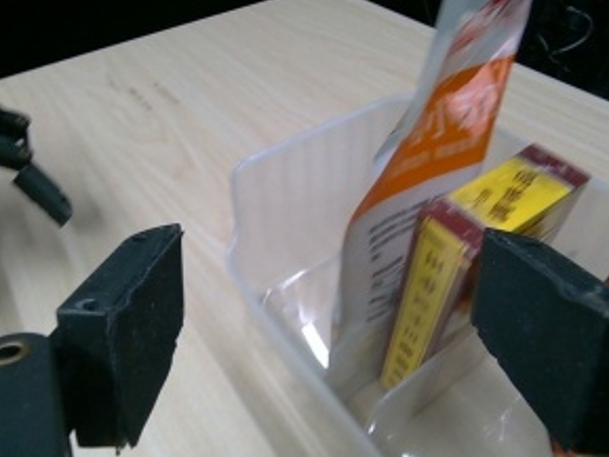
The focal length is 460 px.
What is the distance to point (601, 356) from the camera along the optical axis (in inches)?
2.68

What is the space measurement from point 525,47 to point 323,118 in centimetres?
123.1

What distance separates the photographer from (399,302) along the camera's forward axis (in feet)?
0.598

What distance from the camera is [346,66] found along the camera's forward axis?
477mm

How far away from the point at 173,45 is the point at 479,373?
1.528 ft

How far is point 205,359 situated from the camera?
248mm

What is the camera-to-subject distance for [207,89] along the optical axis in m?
0.447

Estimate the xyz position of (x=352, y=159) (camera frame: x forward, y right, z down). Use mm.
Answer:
(264, 27, -40)

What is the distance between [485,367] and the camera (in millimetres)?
245

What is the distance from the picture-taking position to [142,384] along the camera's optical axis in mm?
74

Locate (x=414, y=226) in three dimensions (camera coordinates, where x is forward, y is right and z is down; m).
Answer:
(0.165, 0.039, -0.001)

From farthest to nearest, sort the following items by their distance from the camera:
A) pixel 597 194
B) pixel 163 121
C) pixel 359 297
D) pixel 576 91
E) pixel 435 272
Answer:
1. pixel 576 91
2. pixel 163 121
3. pixel 597 194
4. pixel 359 297
5. pixel 435 272

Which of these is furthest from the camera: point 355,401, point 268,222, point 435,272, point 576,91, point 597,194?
point 576,91

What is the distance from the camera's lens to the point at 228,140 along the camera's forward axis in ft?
1.270

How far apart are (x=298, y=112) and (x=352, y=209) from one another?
0.531 feet

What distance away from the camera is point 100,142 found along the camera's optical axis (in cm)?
38.7

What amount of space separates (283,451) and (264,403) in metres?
0.025

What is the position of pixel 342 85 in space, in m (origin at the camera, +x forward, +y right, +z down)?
(0.450, 0.037, -0.141)

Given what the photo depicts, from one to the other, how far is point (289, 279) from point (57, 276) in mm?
149

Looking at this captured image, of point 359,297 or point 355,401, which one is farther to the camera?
point 355,401

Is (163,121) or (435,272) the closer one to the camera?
(435,272)

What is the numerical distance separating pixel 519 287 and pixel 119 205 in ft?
0.996
